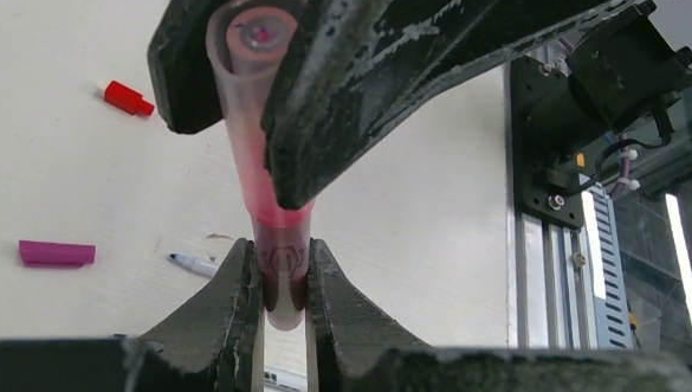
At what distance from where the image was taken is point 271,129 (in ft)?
0.180

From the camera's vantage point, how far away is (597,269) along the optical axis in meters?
0.487

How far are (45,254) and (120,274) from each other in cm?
4.4

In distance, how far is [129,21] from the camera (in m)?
0.381

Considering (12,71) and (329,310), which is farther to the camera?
(12,71)

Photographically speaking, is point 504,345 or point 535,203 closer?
point 504,345

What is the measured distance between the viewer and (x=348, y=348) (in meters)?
0.074

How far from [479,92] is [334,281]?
45.3cm

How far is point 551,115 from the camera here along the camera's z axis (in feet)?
1.638

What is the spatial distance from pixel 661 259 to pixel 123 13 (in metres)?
1.937

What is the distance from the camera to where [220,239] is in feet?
1.110

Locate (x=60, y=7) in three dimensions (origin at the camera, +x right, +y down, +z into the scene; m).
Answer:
(-0.213, -0.141, 0.360)

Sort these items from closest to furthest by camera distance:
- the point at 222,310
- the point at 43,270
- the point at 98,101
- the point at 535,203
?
1. the point at 222,310
2. the point at 43,270
3. the point at 98,101
4. the point at 535,203

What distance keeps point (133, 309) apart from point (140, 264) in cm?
2.8

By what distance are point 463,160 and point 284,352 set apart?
9.57 inches

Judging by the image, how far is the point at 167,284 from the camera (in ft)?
1.019

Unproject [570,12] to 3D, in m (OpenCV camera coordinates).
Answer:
(0.037, -0.030, 0.088)

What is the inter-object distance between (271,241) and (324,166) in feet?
0.106

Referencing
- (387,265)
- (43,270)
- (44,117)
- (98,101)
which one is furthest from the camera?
(387,265)

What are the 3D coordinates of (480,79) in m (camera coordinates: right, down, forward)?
(0.135, -0.118, 0.535)

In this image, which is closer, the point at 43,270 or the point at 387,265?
the point at 43,270

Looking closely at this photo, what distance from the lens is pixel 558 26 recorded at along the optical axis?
0.087 metres

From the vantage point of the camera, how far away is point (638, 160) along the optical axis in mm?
610
